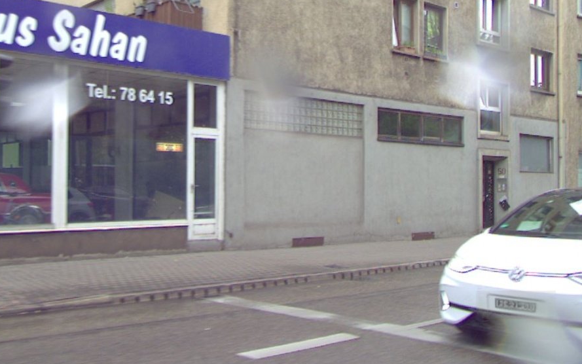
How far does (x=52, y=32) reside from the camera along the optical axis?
35.2 ft

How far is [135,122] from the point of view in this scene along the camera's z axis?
1645 cm

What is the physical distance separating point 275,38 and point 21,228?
7385 mm

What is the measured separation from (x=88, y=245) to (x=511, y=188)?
52.7 ft

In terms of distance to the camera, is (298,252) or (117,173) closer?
(298,252)

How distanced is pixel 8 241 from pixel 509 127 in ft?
57.7

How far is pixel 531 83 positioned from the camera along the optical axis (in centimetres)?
2463

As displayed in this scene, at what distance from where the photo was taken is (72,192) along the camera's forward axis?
1870cm

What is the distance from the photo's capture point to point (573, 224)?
20.6ft

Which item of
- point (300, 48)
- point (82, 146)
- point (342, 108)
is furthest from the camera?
point (82, 146)

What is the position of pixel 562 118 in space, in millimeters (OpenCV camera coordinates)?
(9646, -2252, 25916)

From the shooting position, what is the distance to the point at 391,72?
18.3 metres

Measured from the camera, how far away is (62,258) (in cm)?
1099

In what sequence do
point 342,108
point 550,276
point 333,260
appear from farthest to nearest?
point 342,108 → point 333,260 → point 550,276

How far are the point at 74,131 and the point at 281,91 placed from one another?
23.4 ft

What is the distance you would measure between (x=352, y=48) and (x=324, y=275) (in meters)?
7.37

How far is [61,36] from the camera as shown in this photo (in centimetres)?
1085

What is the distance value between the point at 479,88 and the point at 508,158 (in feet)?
8.20

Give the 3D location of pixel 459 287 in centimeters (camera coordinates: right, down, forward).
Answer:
(158, 99, 675)

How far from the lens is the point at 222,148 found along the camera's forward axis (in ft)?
45.7

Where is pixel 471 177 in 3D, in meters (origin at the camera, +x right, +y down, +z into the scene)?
(5.39, -0.17, 21.32)

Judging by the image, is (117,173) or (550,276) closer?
(550,276)

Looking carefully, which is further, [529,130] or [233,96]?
[529,130]
